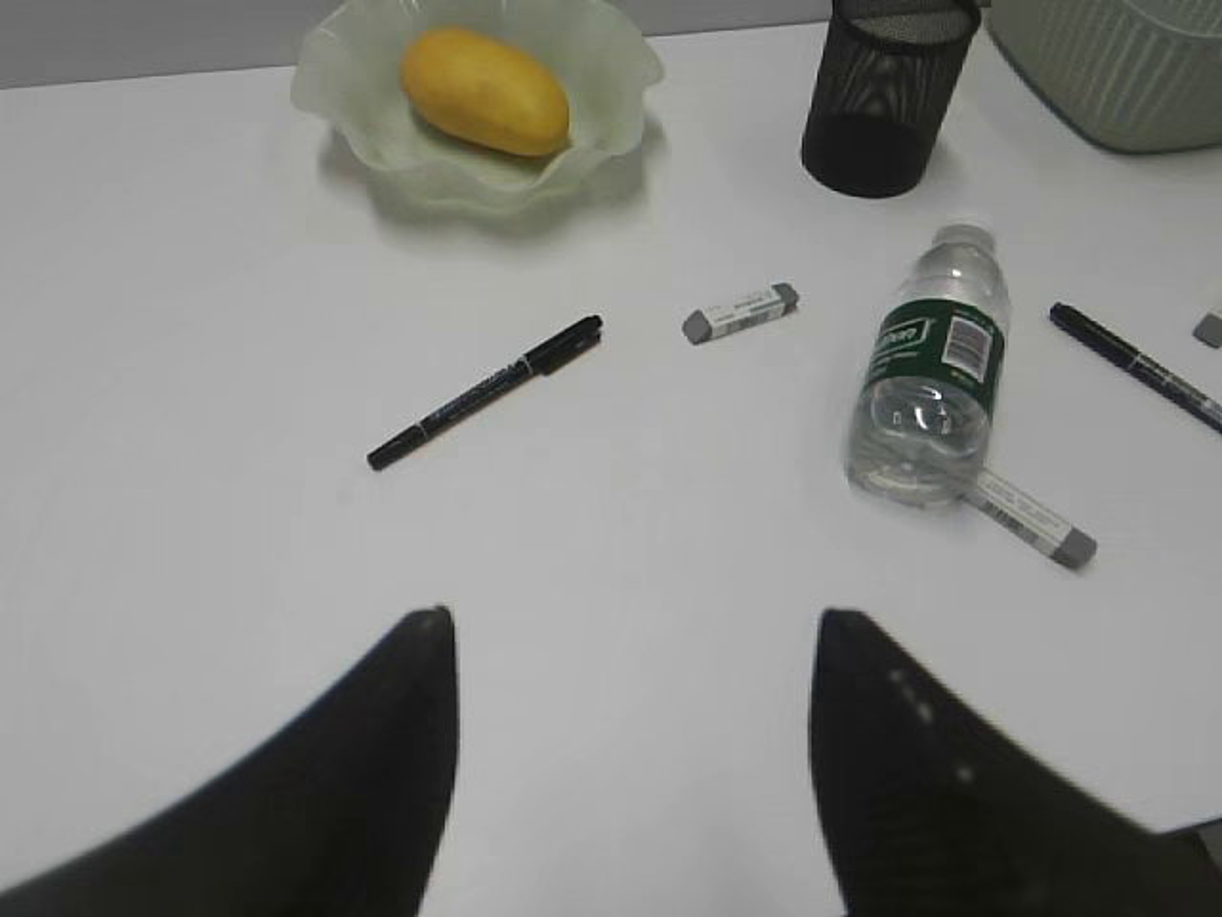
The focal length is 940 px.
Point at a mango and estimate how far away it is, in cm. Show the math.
Pixel: (482, 90)
Edges: (400, 63), (567, 118)
Size in the image = √((567 − 400)² + (118 − 63)²) = 176 px
Real size ≈ 11.0 cm
Depth = focal length × real size ÷ size in the image = 940 × 11.0 ÷ 176 = 58.8 cm
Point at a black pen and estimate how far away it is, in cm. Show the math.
Pixel: (579, 335)
Edges: (370, 465), (600, 325)
Size in the image = √((600 − 370)² + (465 − 325)²) = 269 px
Real size ≈ 13.9 cm
Depth = focal length × real size ÷ size in the image = 940 × 13.9 ÷ 269 = 48.6 cm
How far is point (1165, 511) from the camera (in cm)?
44.3
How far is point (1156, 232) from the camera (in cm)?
57.1
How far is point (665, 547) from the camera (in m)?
0.420
